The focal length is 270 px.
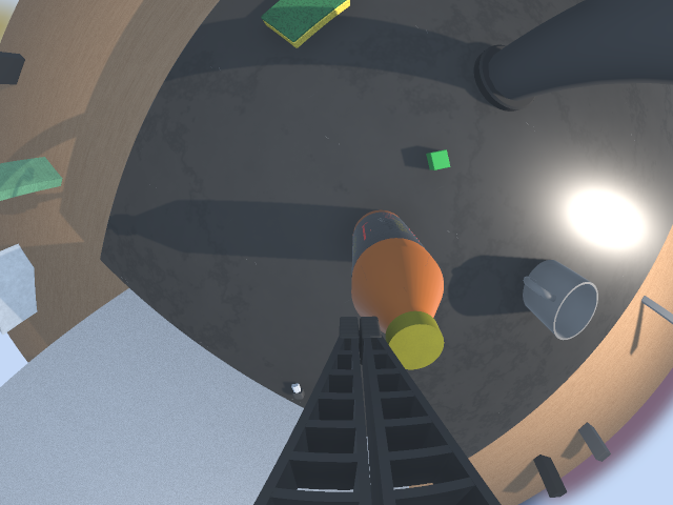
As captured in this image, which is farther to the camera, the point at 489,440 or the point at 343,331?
the point at 489,440

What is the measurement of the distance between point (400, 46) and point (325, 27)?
95 mm

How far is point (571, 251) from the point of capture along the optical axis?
325 mm

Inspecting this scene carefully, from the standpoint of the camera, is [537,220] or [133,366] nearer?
[537,220]

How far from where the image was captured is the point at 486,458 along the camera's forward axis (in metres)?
1.60

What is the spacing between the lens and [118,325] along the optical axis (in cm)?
48.0

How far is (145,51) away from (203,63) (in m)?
1.21

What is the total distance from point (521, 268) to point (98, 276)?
2002 millimetres

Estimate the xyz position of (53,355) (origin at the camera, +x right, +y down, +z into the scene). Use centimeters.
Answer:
(-55.3, 20.0, 30.2)

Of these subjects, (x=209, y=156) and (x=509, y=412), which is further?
(x=509, y=412)

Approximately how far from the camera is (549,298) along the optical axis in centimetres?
27.0

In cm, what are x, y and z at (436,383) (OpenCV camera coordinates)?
(17.2, 22.4, 41.2)

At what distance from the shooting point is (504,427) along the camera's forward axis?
17.92 inches

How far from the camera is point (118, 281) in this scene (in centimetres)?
126.2

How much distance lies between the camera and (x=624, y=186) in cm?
27.9

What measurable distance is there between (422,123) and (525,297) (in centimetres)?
29.3

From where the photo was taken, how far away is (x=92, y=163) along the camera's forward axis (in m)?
1.05
